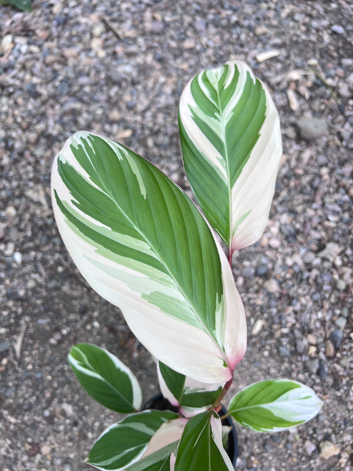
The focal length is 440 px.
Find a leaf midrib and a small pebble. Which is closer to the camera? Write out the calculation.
Leaf midrib: at (227, 166), depth ≈ 25.2 cm
Small pebble: at (311, 128), depth ≈ 42.3 cm
Compare the depths: 25.2 < 42.3
Answer: leaf midrib
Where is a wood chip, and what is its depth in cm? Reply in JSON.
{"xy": [20, 339], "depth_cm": 39.2}
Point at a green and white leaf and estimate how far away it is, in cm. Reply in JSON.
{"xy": [149, 256], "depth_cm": 21.4}
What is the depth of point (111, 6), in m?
0.448
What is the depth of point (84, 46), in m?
0.434
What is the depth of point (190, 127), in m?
0.255
